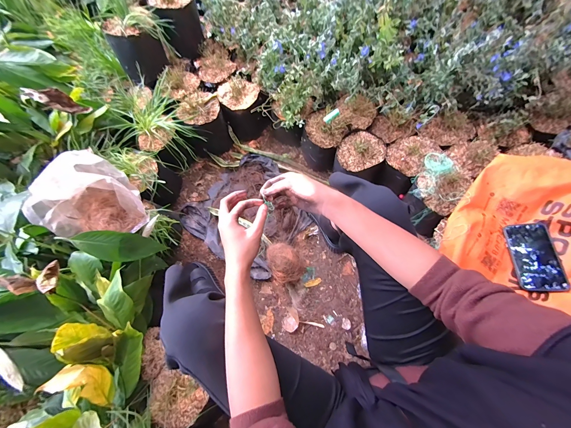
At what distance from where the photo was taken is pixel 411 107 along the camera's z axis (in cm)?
77.4

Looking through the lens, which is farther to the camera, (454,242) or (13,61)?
(13,61)

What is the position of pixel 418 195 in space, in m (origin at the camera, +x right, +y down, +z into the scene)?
(0.369, -0.052, 0.687)

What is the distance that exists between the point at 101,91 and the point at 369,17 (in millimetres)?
953

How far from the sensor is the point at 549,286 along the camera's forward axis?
0.51 meters

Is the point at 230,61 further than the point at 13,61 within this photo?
Yes

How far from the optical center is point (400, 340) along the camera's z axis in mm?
429

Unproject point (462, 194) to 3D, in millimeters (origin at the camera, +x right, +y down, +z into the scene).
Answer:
(441, -49, 616)

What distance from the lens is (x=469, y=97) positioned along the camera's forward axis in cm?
77.8

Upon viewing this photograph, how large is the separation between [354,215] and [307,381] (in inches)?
11.90

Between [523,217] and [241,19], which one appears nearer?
[523,217]

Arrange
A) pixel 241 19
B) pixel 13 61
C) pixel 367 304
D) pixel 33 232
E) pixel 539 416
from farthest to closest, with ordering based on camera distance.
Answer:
pixel 241 19
pixel 13 61
pixel 33 232
pixel 367 304
pixel 539 416

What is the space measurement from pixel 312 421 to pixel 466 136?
0.86 meters

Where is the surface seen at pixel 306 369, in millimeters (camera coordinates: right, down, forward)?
(37, 281, 445)

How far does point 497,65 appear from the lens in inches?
26.56

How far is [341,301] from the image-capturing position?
0.77m

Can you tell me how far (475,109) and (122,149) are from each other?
3.700 ft

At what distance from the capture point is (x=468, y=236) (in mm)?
555

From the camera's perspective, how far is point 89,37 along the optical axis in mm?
951

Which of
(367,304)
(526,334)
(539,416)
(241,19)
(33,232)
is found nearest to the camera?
(539,416)

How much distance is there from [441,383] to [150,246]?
0.63m

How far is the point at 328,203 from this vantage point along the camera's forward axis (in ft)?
1.26

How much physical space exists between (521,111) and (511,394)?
0.85 m
